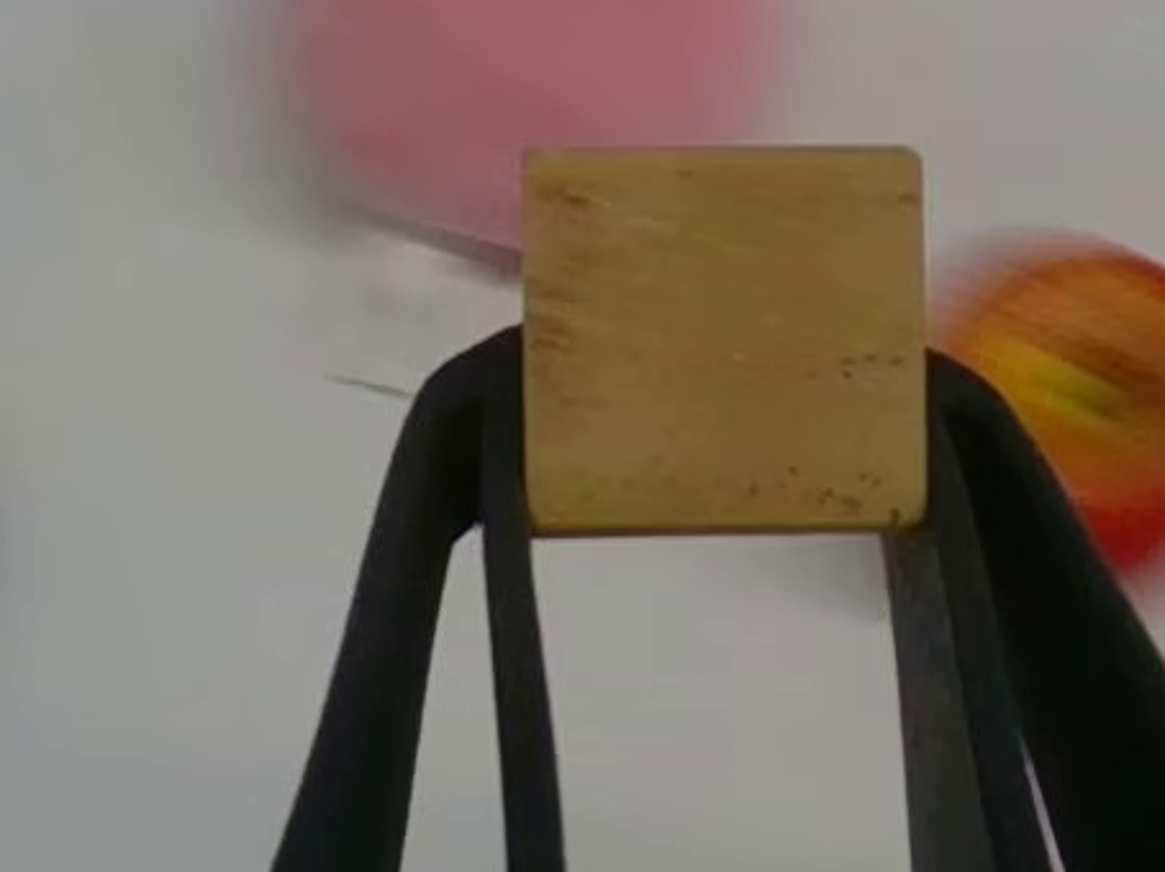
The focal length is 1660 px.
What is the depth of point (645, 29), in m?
0.38
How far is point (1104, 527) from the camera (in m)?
0.35
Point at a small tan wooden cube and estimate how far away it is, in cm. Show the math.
Location: (724, 262)
Edge pixels: (524, 341), (922, 341)
Span in the image = 922 - 524 = 398 px
True span: about 2.7 cm
Depth = focal length * true span / span in the image = 1660 * 2.7 / 398 = 11.3 cm
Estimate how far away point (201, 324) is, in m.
0.44
